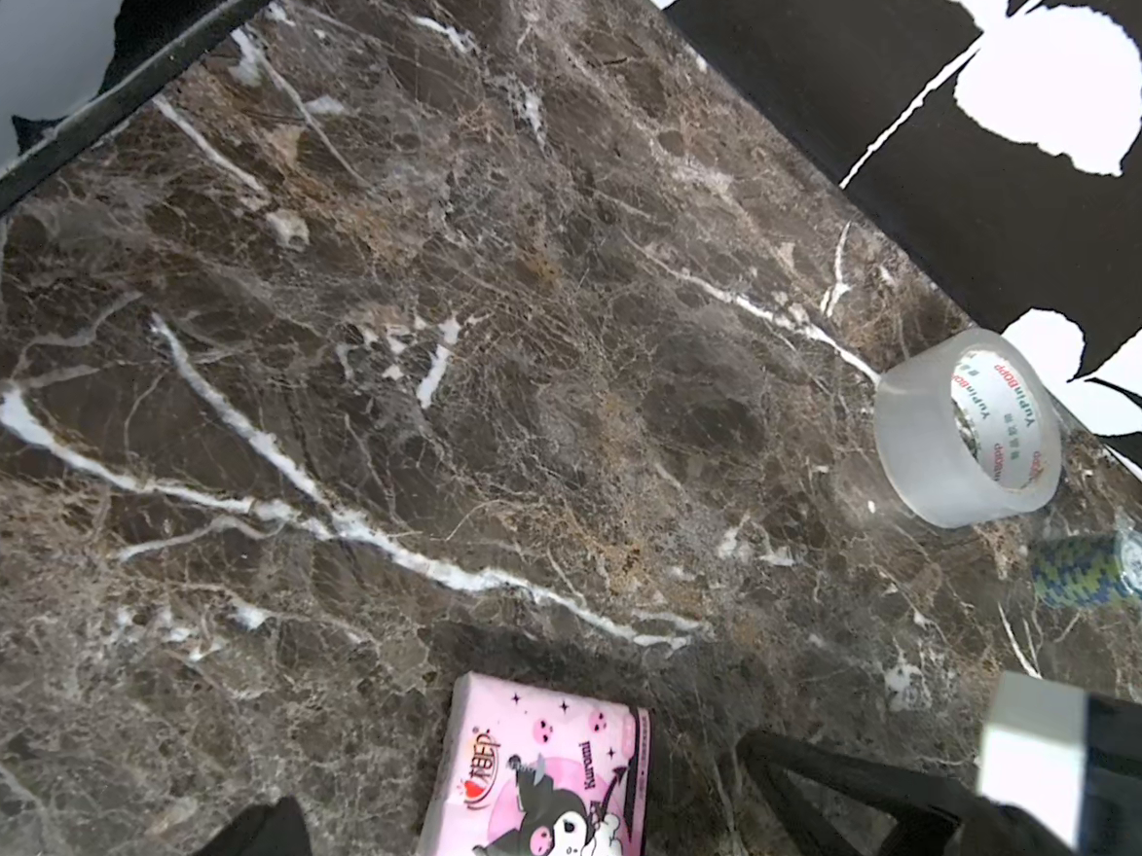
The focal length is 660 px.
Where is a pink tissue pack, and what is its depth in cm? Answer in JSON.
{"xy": [542, 779], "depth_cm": 21.2}
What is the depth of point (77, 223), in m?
0.216
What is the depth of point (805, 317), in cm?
36.8
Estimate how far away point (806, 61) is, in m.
0.396
